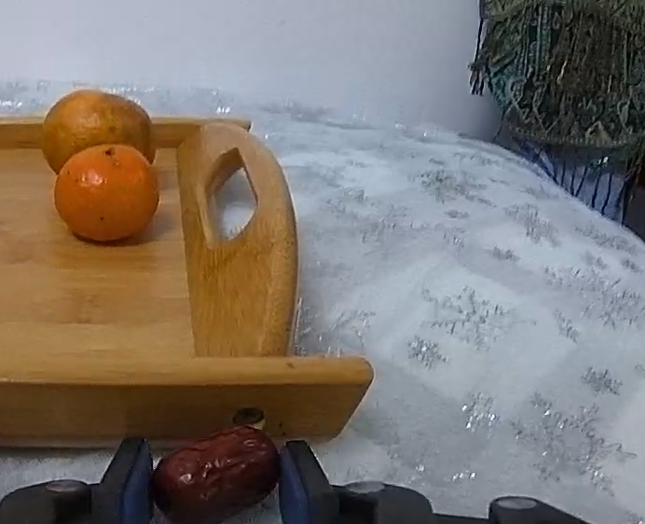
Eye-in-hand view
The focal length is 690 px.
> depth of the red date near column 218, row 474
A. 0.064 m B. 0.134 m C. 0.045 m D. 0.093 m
B
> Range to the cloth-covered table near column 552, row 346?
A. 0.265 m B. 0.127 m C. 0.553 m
A
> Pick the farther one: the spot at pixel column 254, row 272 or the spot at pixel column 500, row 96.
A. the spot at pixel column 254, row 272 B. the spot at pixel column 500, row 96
B
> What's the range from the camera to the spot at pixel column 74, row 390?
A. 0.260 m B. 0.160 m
B
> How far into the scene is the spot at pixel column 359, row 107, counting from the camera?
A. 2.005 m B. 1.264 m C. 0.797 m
C
